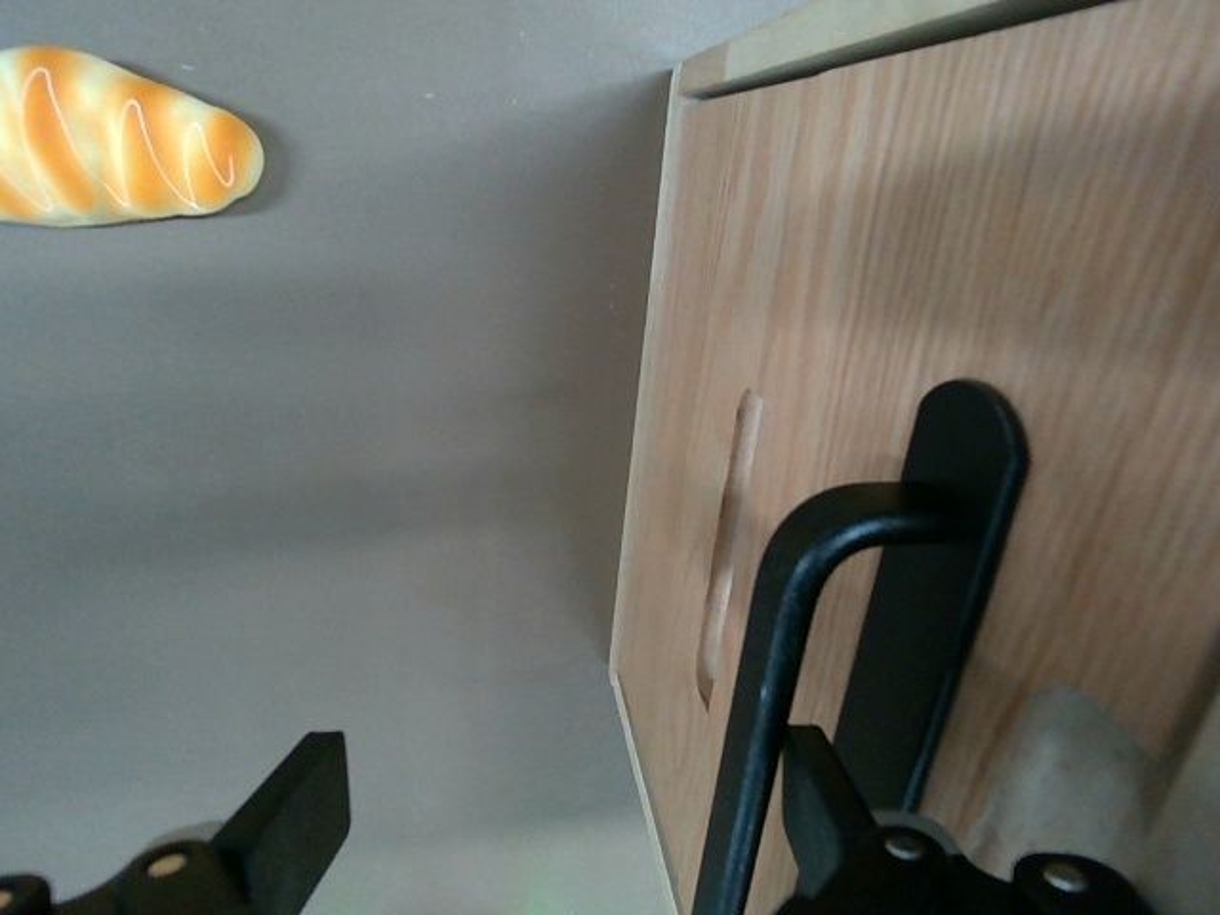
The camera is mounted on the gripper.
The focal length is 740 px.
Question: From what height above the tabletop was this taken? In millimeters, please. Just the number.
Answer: 370

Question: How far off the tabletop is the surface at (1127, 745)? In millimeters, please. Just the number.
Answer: 306

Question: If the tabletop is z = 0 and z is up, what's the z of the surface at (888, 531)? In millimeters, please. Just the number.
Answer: 265

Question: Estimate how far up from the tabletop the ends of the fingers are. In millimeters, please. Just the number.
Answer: 240

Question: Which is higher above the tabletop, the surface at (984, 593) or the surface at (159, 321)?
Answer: surface at (984, 593)

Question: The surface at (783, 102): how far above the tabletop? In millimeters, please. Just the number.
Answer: 137

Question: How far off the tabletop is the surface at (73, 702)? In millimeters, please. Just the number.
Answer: 0

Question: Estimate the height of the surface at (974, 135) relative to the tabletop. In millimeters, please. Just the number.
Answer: 235

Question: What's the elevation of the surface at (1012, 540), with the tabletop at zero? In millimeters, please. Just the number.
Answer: 274

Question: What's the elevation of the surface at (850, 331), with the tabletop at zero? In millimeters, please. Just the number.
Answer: 204

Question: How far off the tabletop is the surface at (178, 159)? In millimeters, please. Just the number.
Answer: 30

